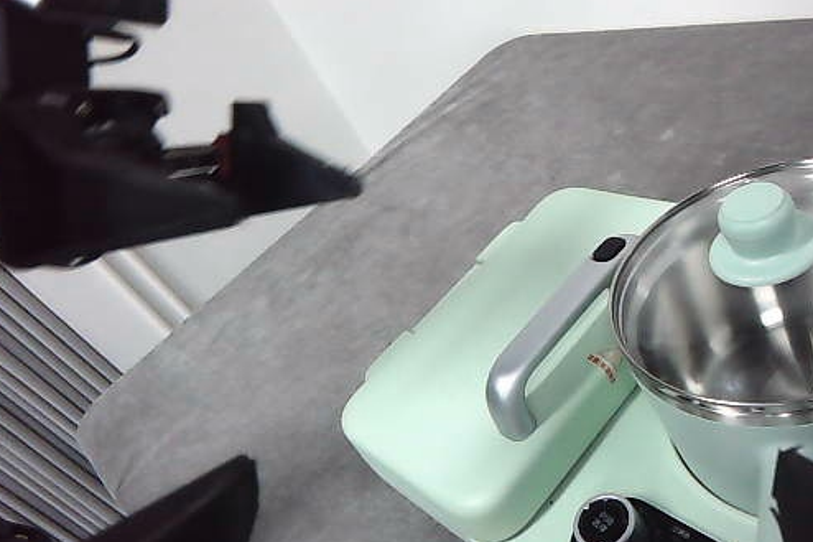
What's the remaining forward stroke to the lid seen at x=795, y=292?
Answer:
191 mm
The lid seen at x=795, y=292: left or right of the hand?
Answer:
Right
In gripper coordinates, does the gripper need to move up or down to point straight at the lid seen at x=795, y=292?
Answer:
Down
